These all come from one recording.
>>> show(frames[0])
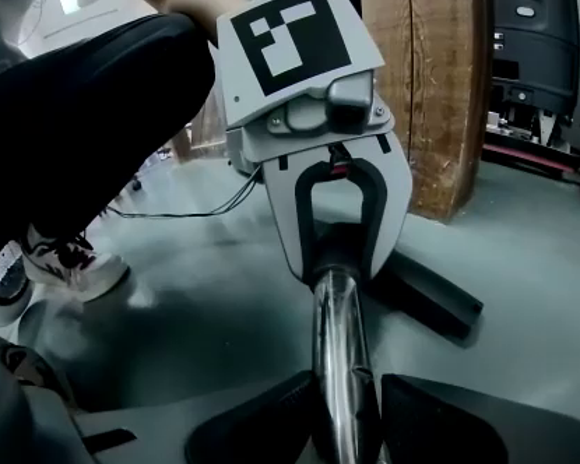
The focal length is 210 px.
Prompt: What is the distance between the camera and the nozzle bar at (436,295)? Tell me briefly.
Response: Its depth is about 140 millimeters.

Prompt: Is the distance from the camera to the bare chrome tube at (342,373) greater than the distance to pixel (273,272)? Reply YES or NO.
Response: NO

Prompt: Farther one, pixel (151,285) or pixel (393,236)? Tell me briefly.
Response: Pixel (151,285) is further away.

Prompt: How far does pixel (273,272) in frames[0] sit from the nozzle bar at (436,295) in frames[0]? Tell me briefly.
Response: Somewhere around 192 millimeters.

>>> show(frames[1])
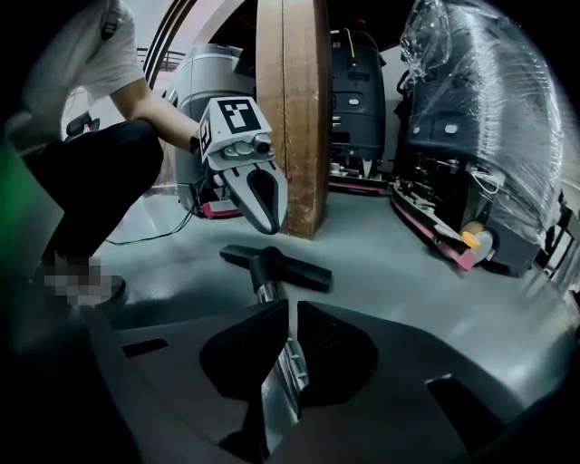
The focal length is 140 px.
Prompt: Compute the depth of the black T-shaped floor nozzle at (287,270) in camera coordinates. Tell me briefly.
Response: 259 millimeters or so.

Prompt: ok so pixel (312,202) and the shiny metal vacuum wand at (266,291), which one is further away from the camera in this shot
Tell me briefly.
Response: It would be pixel (312,202).

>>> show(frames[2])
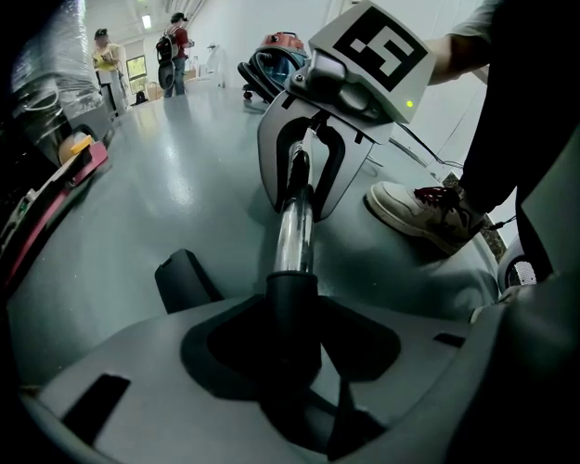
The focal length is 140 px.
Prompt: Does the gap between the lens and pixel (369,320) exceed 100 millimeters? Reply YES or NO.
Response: NO

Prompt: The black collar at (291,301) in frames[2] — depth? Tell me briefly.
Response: It's about 92 millimeters away.

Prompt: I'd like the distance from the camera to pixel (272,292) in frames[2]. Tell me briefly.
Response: I'd estimate 96 millimeters.

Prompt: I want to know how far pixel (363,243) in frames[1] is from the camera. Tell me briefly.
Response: Its depth is about 371 millimeters.

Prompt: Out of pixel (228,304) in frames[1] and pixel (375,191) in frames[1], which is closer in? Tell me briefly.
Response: The closer one is pixel (228,304) in frames[1].

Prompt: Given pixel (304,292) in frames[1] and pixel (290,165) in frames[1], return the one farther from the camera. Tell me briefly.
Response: Looks like pixel (290,165) in frames[1].

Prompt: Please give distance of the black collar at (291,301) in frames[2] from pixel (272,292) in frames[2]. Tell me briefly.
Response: approx 15 millimeters

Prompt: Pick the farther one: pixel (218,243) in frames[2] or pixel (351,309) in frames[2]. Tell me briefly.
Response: Pixel (218,243) in frames[2] is the farther one.

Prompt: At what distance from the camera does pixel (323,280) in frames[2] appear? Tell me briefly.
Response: About 157 millimeters.

